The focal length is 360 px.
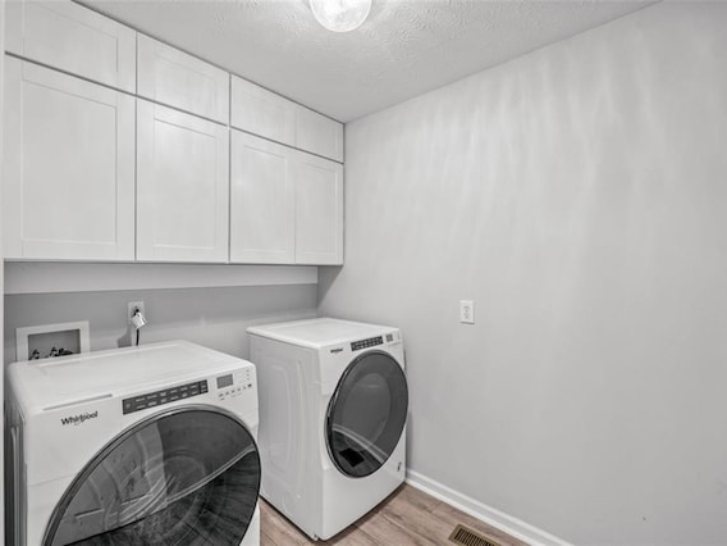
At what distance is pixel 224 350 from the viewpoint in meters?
2.10

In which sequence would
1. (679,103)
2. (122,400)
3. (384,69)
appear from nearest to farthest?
(122,400), (679,103), (384,69)

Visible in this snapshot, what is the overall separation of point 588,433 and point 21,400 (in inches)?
81.3

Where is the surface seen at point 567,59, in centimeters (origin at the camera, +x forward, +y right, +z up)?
(161, 91, 95)

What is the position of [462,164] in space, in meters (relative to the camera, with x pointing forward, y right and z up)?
(1.93, 0.53, 0.58)

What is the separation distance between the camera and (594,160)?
60.6 inches

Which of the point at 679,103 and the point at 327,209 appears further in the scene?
the point at 327,209

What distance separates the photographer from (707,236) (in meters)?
1.32

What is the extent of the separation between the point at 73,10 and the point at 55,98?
1.16 feet

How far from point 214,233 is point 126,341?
2.22ft

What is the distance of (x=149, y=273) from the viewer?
1.79 meters

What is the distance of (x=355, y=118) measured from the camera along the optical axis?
2411 millimetres

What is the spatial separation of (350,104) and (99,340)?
186 cm

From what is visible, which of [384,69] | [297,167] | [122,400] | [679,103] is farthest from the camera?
[297,167]

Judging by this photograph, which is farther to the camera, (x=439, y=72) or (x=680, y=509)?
(x=439, y=72)

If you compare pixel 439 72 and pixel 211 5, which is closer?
pixel 211 5

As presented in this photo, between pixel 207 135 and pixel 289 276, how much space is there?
104 centimetres

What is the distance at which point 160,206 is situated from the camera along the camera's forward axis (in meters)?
1.59

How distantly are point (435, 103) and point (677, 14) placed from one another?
40.1 inches

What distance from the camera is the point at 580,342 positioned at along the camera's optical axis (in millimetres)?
1578

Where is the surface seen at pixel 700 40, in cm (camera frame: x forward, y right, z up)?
(132, 122, 84)

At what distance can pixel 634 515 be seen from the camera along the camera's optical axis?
4.77 ft

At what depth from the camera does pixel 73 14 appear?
134 centimetres
